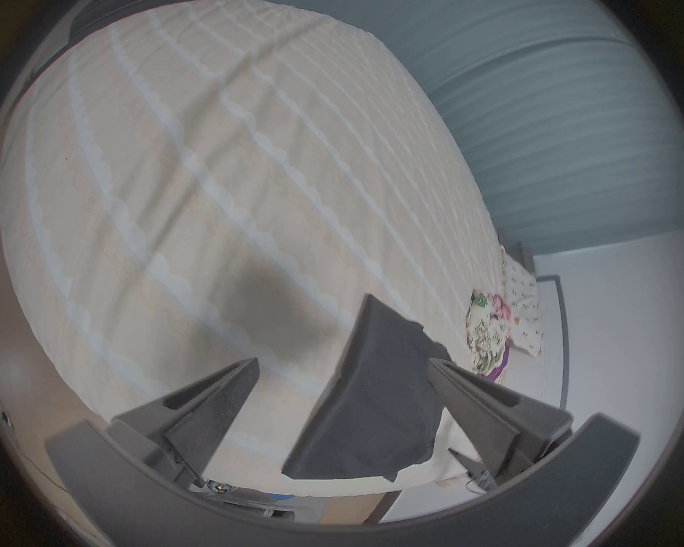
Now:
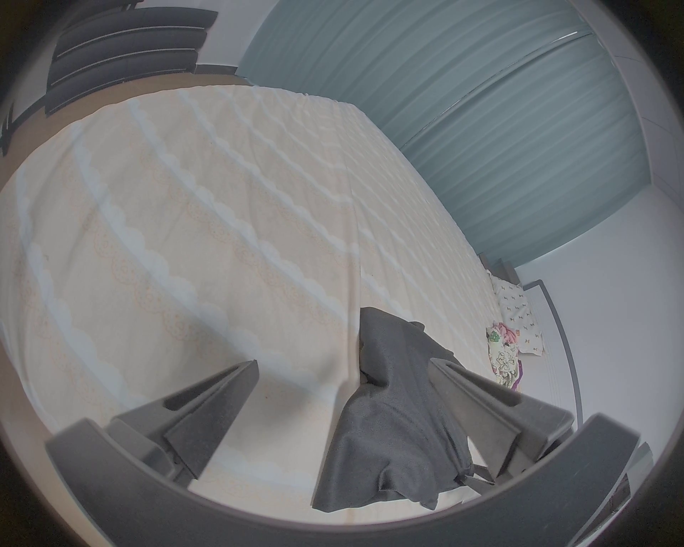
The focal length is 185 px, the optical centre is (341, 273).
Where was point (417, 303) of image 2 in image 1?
[313, 159]
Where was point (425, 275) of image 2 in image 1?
[362, 154]
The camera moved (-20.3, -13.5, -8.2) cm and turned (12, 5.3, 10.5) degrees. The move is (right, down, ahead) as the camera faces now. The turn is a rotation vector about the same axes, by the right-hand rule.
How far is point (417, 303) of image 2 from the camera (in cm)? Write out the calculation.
In image 1: (313, 159)
Lens distortion: too large to triangulate
Depth ≈ 30.1 cm
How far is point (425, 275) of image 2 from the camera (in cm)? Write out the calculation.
In image 1: (362, 154)
Lens distortion: too large to triangulate
Depth ≈ 37.6 cm
